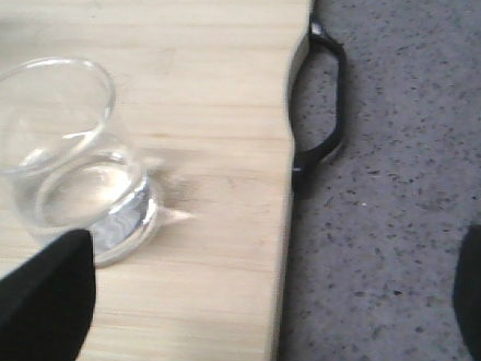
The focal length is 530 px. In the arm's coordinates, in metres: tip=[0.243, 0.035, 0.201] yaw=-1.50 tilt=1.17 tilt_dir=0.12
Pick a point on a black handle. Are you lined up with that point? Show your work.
Black handle: pixel (341, 103)
Going straight down, the gripper lands: below the image
Gap right in the image ≈ 0.020 m
Gap up in the image ≈ 0.124 m
Image right, in the arm's axes = (cos(yaw), sin(yaw)) = (cos(-1.50), sin(-1.50)) = (0.071, -0.997)
Image up, in the arm's axes = (-sin(yaw), cos(yaw)) = (0.997, 0.071)
Move = gap right × image right + gap up × image up = 0.020 × (0.071, -0.997) + 0.124 × (0.997, 0.071) = (0.125, -0.011) m
Target = tip + move = (0.243, 0.035) + (0.125, -0.011) = (0.368, 0.024) m
Distance to move = √(0.125² + (-0.011)²) = 0.125 m
Lined up (within 0.02 m)? 0.125 ≥ 0.02, so no
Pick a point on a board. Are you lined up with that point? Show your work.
Board: pixel (183, 12)
Going straight down, the gripper lands: below the image
Gap right in the image ≈ -0.060 m
Gap up in the image ≈ 0.196 m
Image right, in the arm's axes = (cos(yaw), sin(yaw)) = (cos(-1.50), sin(-1.50)) = (0.071, -0.997)
Image up, in the arm's axes = (-sin(yaw), cos(yaw)) = (0.997, 0.071)
Move = gap right × image right + gap up × image up = -0.060 × (0.071, -0.997) + 0.196 × (0.997, 0.071) = (0.191, 0.074) m
Target = tip + move = (0.243, 0.035) + (0.191, 0.074) = (0.434, 0.109) m
Distance to move = √(0.191² + 0.074²) = 0.205 m
Lined up (within 0.02 m)? 0.205 ≥ 0.02, so no
